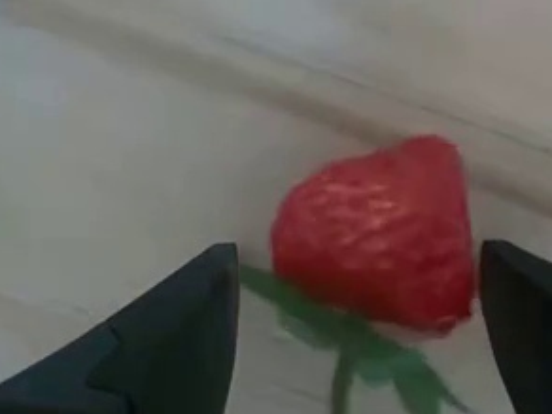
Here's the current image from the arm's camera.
Looking at this photo, what's the depth of the point at (x=414, y=148) in centimetres? Roughly is fine. Digits only. 10
Tell me how far into the scene the strawberry at (x=379, y=235) sits, measured from the camera. Use centimetres. Roughly is fine. Digits only. 10
Can you tell how far the point at (x=59, y=80) is from the camera in centimetres? Roughly is fine. Digits only. 11
How far away from the viewer does the point at (x=324, y=307) sit in centimetres? Roughly is fine. Digits only. 11
How far back from the lens is the point at (x=67, y=135) in centimetres? Roughly is fine. Digits only. 11
how far away is the point at (x=494, y=161) from the camera in this shot
Use centimetres. Roughly is fine. Digits only. 11
Can you tell how far the point at (x=273, y=76) is from the camera in centimetres? Roughly is fine. Digits only. 11
Depth reading at the point at (x=448, y=239) in centimetres? Roughly is fine. Digits only. 10
